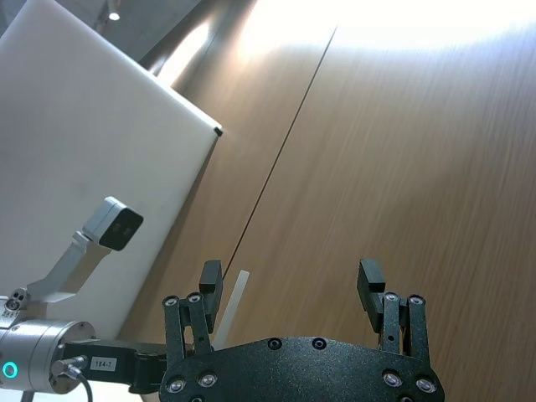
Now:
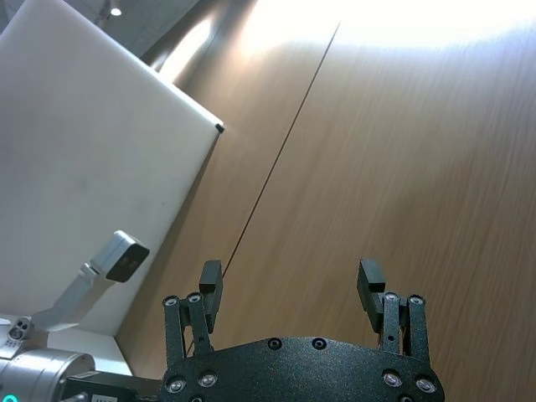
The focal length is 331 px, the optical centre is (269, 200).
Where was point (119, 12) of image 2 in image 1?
[117, 17]
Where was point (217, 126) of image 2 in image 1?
[215, 129]
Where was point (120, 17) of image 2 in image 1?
[118, 21]
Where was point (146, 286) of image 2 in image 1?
[146, 289]
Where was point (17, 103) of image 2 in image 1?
[16, 107]
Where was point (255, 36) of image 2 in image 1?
[253, 39]
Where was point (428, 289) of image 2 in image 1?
[428, 290]
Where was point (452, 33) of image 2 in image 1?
[449, 35]
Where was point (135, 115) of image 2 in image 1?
[134, 118]
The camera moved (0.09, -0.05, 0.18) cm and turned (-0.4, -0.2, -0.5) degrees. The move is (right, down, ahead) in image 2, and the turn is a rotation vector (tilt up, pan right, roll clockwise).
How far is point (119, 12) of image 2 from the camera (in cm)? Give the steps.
Same point in image 1: (117, 17)
Lens distortion: small
Corrected for the turn = (117, 17) rotated by (0.4, 0.2, 0.5) degrees = (119, 13)
Parallax in y = 13 - 12 = 1 px, too small to triangulate
Depth by eye ≈ 329.8 cm
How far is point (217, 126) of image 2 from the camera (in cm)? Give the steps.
Same point in image 1: (215, 129)
Lens distortion: small
Corrected for the turn = (215, 129) rotated by (0.4, 0.2, 0.5) degrees = (217, 126)
Parallax in x = 217 - 217 = 0 px, too small to triangulate
Depth by eye ≈ 101.3 cm
